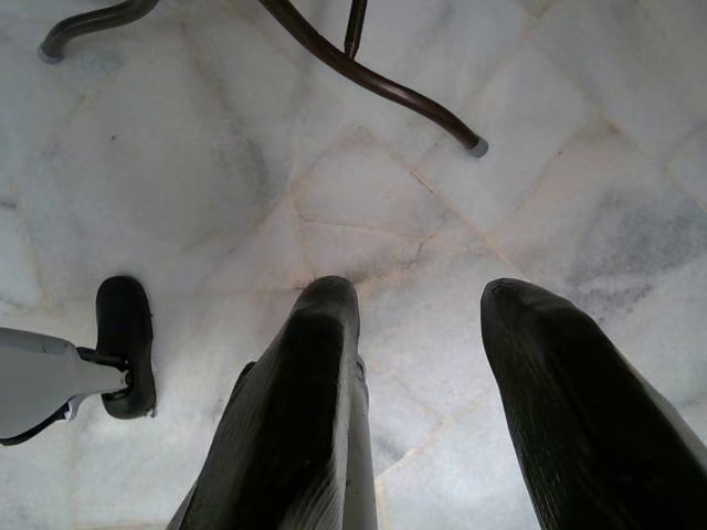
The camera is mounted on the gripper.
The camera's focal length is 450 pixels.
**Question:** Is the surface at (x=573, y=126) out past 40 centimeters from the camera? True or false?
**Answer:** true

**Question:** What's the z-distance of the floor tiles at (x=222, y=166) from the camera in cm? Roughly is fine. Use a full sentence.
**Answer:** The floor tiles at (x=222, y=166) appear at a camera distance of 64 centimeters.

**Question:** Give me the direct distance from the surface at (x=559, y=318) to the floor tiles at (x=222, y=166). [cm] Roughly is fine. Use a full sentence.
**Answer:** The vector from the surface at (x=559, y=318) to the floor tiles at (x=222, y=166) has a length of 63 centimeters.

